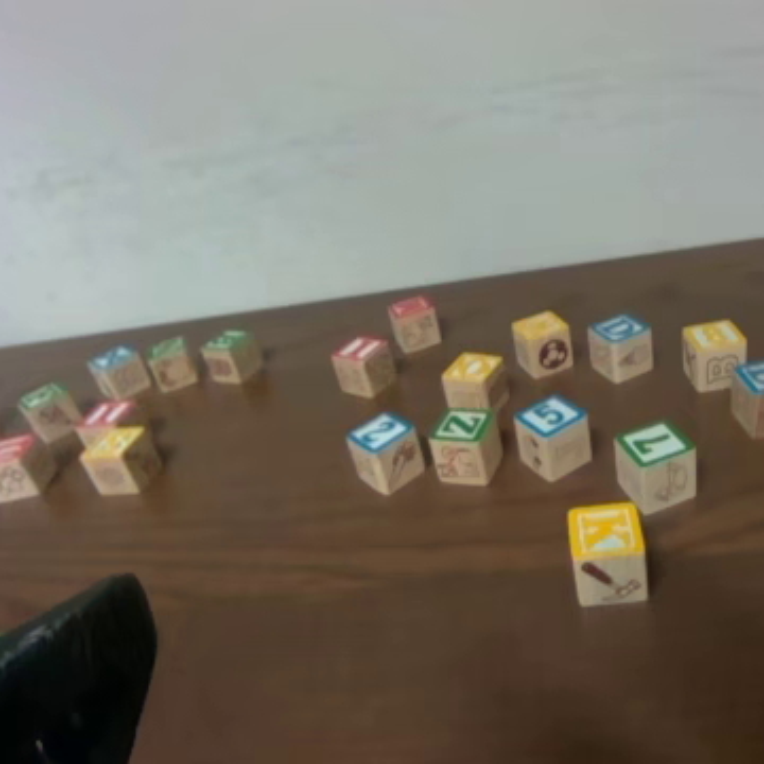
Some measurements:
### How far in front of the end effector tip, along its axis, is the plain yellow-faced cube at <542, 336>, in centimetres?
35.2

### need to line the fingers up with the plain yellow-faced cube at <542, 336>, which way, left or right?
right

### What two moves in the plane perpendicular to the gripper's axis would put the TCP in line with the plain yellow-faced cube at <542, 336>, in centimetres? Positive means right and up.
(+3.5, -9.1)

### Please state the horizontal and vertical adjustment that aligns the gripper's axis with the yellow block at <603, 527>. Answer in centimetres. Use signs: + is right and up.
(+5.0, -11.0)

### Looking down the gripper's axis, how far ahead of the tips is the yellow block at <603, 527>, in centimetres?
17.2

